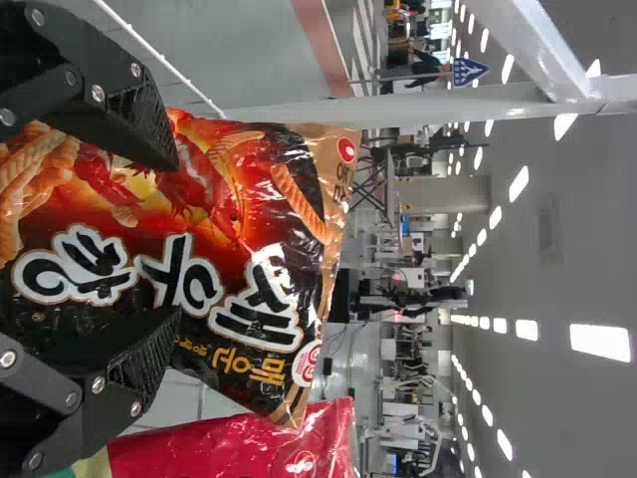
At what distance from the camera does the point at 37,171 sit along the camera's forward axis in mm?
174

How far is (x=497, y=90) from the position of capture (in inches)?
8.16

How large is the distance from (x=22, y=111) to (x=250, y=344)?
0.435 feet

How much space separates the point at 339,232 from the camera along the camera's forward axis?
216 millimetres

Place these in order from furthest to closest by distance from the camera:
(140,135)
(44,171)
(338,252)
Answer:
(338,252), (44,171), (140,135)

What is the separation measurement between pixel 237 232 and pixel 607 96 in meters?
0.199

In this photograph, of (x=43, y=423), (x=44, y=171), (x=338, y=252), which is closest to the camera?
(x=43, y=423)

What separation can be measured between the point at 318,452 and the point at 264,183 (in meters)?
0.146

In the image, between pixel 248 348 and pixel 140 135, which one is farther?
pixel 248 348

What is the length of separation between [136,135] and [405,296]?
3.969 m

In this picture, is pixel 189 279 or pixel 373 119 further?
pixel 373 119

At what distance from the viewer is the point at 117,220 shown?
0.172 m

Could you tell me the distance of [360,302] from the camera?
12.814 ft

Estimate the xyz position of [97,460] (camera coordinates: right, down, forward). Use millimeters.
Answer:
(-105, 104, 180)

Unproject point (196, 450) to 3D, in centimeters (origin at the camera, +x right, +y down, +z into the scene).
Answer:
(-6.2, 10.5, 19.0)

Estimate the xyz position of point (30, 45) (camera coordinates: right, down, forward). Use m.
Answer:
(-0.073, -0.048, 0.097)

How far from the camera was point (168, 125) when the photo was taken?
0.515 feet

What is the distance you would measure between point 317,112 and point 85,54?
0.470 ft

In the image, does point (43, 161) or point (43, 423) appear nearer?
point (43, 423)

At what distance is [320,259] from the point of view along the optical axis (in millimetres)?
206

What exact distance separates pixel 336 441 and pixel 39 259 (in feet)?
0.566

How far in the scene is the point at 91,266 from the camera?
174 millimetres

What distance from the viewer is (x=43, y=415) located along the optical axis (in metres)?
0.085
